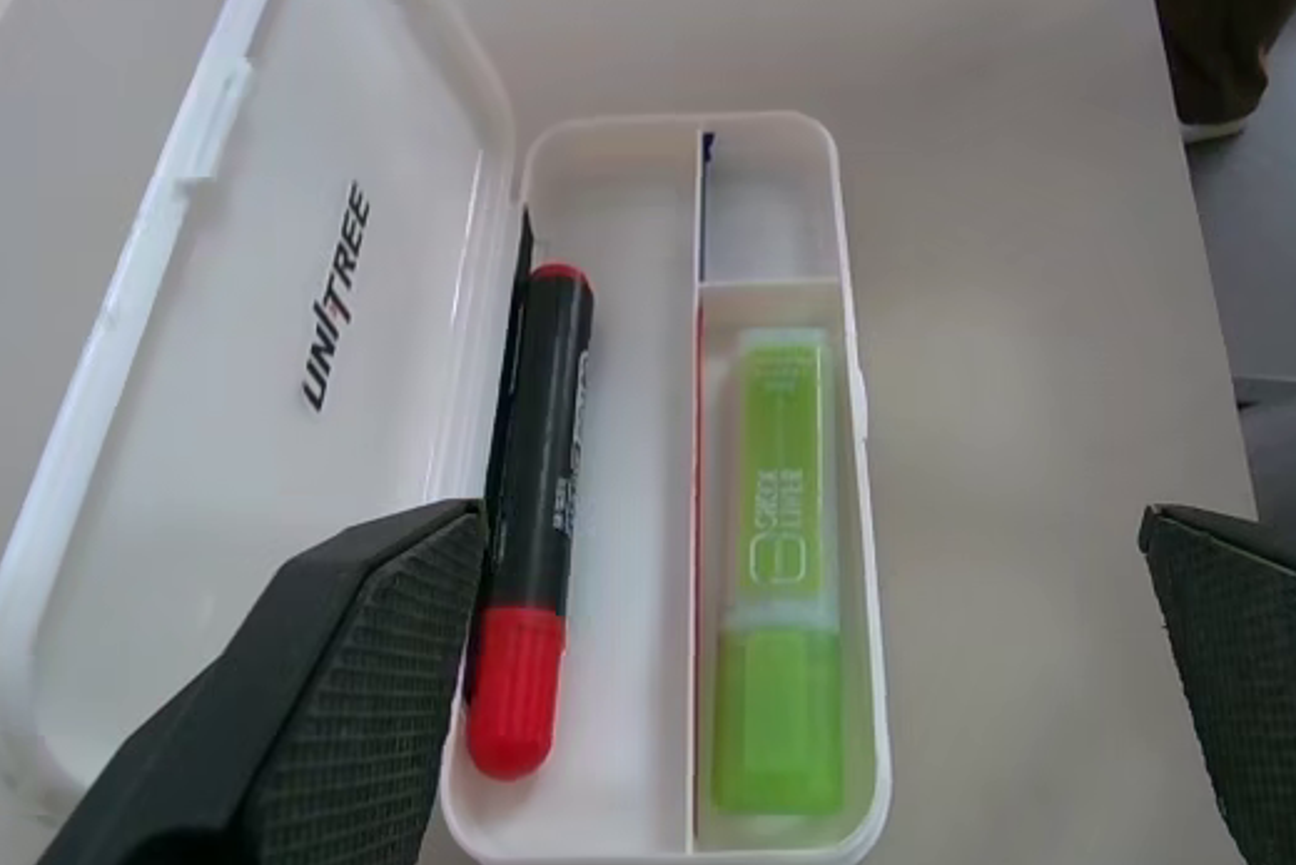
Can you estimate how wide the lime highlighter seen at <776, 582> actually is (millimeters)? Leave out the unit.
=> 24
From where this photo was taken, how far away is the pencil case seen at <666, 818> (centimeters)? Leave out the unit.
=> 19.2
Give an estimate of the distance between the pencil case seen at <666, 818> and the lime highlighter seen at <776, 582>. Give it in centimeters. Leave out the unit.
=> 5.3
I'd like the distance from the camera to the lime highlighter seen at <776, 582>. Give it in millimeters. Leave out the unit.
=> 210
